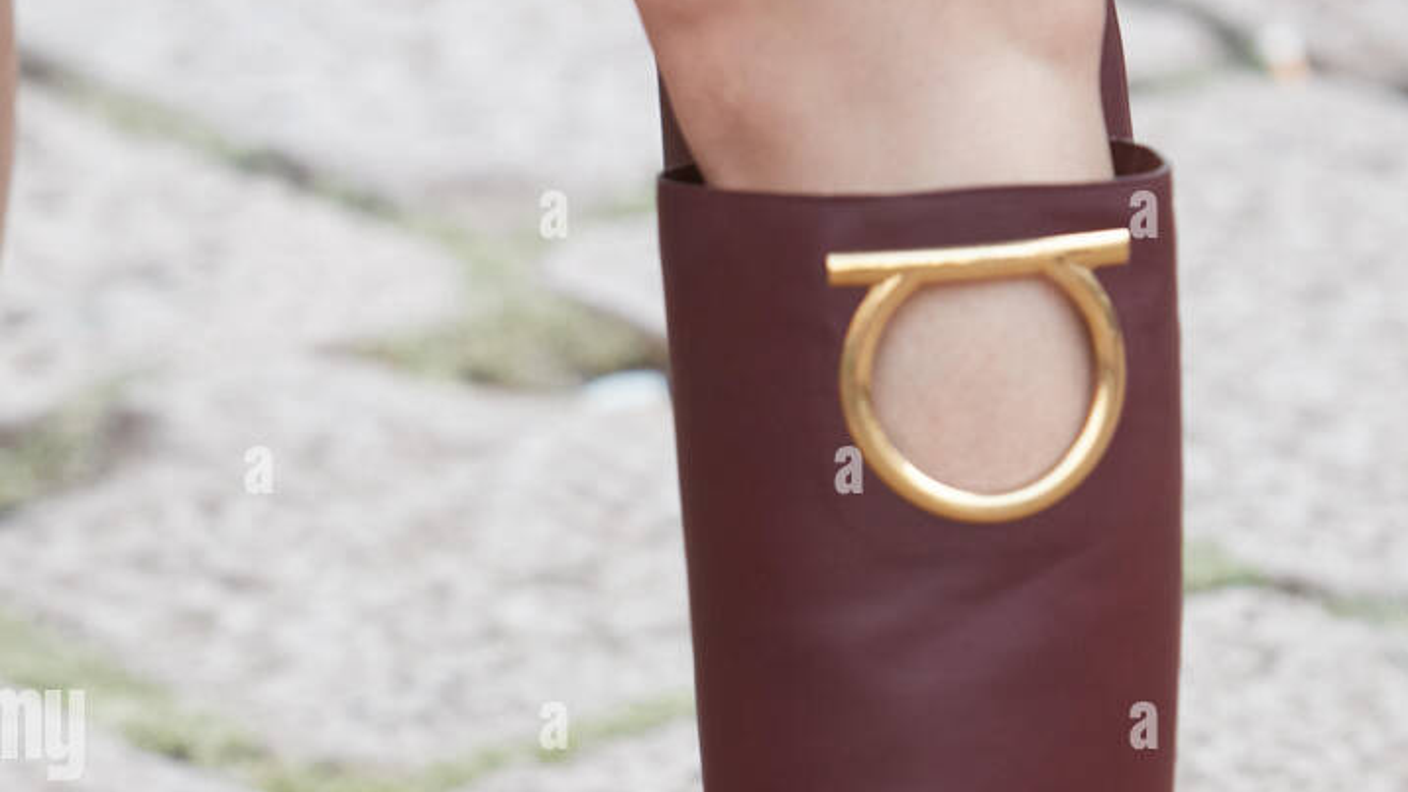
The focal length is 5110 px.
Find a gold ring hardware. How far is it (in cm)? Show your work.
Pixel: (954, 270)
Edges: (846, 421), (1127, 256)
Apparent size = √((1127 − 846)² + (421 − 256)²) = 326 px
Physical size ≈ 7.1 cm
Depth = focal length × physical size / apparent size = 5110 × 7.1 / 326 = 111.3 cm
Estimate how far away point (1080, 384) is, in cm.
113.5
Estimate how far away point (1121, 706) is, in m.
1.158
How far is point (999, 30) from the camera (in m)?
1.128
